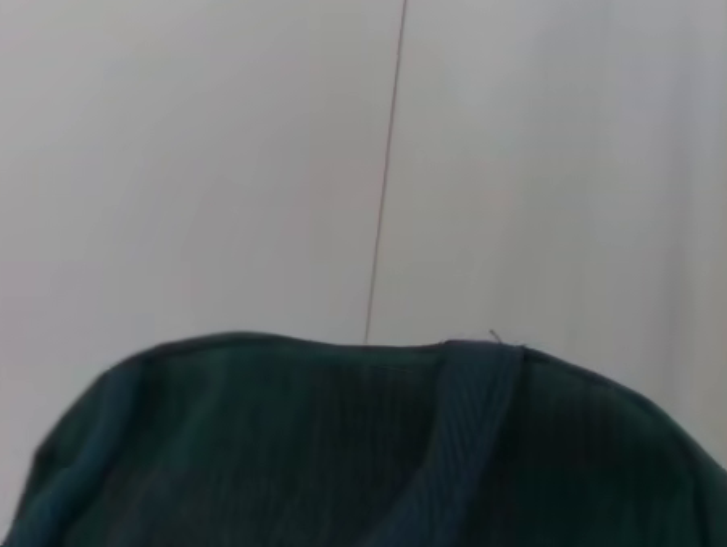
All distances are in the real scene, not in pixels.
The estimated distance from point (58, 123) to point (465, 81) is 390 millimetres.
The estimated distance from point (621, 321) to point (253, 271) is 574 millimetres.
The estimated distance from point (92, 62) to point (54, 36) is 25 millimetres.
Seen from the camera, point (465, 81) lies at a depth of 810 millimetres.
The range from the camera to point (92, 62) is 527 millimetres.
